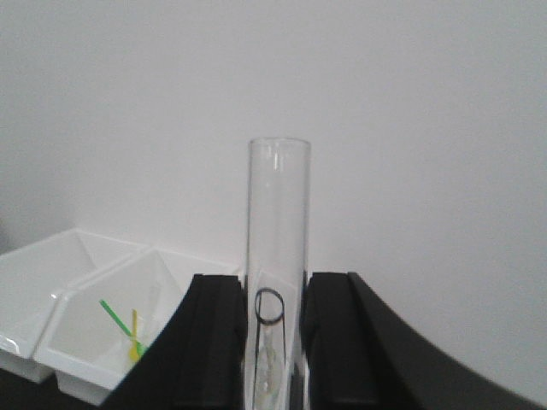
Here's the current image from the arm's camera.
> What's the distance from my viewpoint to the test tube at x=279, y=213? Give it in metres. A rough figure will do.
Approximately 0.12 metres
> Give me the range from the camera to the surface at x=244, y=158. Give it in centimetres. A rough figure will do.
Approximately 59 centimetres
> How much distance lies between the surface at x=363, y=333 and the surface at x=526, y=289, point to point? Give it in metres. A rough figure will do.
Approximately 0.52 metres
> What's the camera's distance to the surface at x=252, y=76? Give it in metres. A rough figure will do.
Approximately 0.58 metres
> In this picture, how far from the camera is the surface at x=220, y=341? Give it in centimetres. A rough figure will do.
Approximately 8 centimetres
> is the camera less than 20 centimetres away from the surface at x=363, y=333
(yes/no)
Yes
